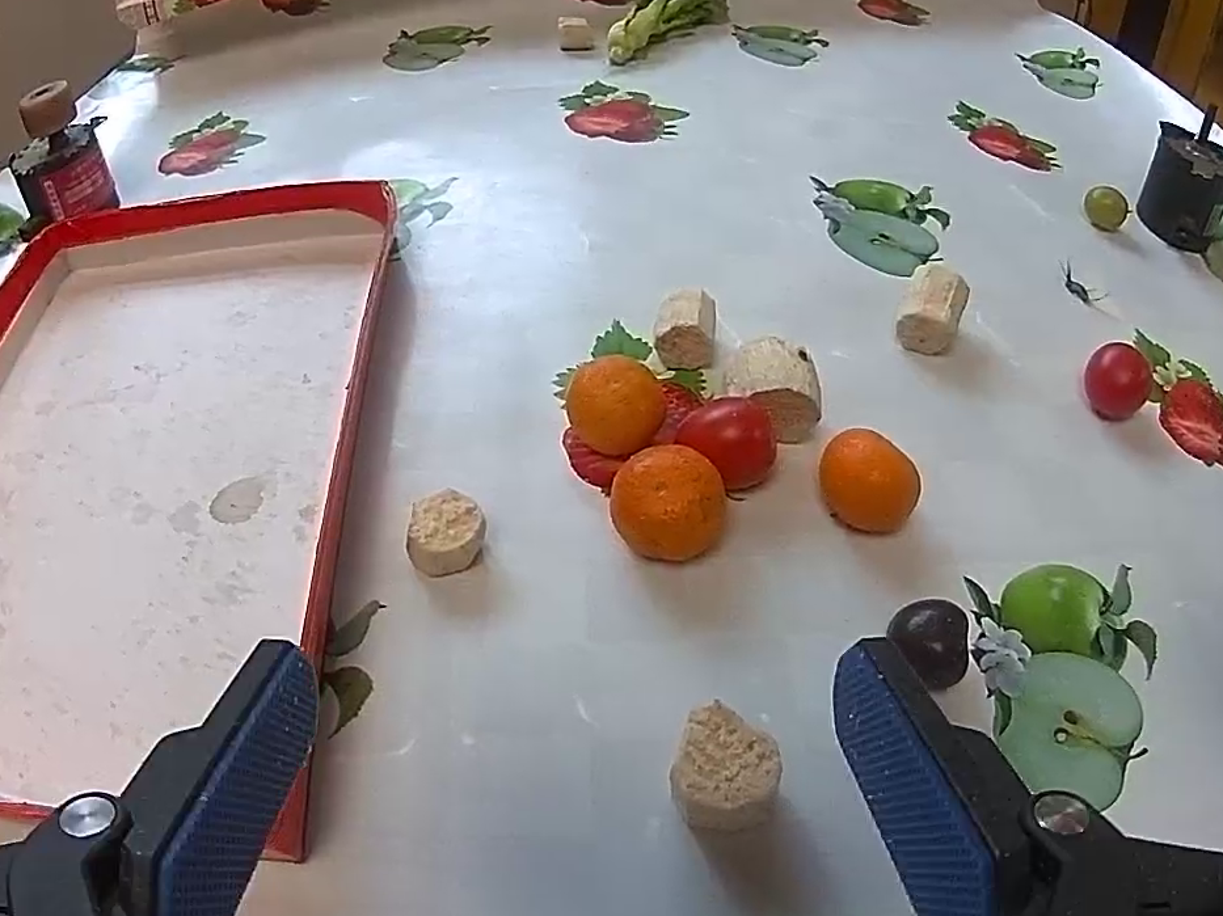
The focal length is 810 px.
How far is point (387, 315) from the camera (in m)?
0.345
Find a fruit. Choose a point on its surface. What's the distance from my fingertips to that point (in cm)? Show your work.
Where the fingertips would meet: at (570, 644), depth ≈ 13.1 cm
Fruit: at (864, 476), depth ≈ 24.8 cm
Ahead = object depth − fingertip depth = 24.8 − 13.1 = 11.7 cm
Right of the fingertips ≈ 9.4 cm
Down from the fingertips ≈ -2.1 cm
Distance = √(ahead² + right² + down²) = √(11.7² + 9.4² + (-2.1)²) = 15.2 cm
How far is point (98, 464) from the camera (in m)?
0.287
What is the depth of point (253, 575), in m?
0.255
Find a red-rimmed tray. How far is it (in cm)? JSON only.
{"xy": [114, 488], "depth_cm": 27.9}
